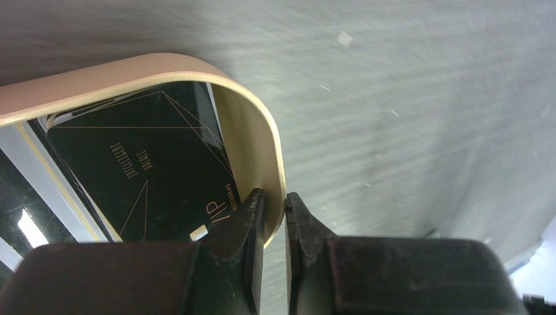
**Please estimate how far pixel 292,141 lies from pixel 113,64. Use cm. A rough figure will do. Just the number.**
10

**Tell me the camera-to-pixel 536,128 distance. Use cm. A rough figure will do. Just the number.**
33

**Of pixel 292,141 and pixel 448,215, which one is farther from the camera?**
pixel 448,215

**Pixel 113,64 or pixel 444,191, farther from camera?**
pixel 444,191

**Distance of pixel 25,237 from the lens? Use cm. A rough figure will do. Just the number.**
10

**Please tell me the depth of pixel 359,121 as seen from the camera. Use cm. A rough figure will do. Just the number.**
19

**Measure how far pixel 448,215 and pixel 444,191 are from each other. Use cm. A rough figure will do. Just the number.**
6

